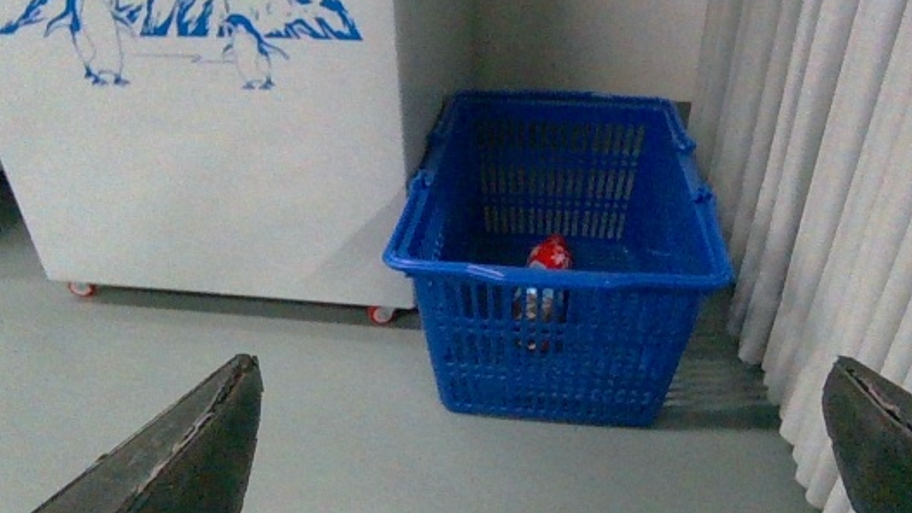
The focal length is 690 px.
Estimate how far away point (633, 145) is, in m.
0.996
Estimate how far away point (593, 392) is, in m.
0.790
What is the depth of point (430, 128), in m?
0.897
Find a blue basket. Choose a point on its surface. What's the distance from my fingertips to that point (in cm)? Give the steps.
Where the fingertips would meet: pixel (534, 382), depth ~ 10.0 cm
Blue basket: pixel (581, 344), depth ~ 75.2 cm
Forward = object depth - fingertip depth = 75.2 - 10.0 = 65.2 cm
Right of the fingertips ~ 10.1 cm
Down from the fingertips ~ 10.5 cm
Total distance = sqrt(forward**2 + right**2 + down**2) = sqrt(65.2**2 + 10.1**2 + 10.5**2) = 66.8 cm
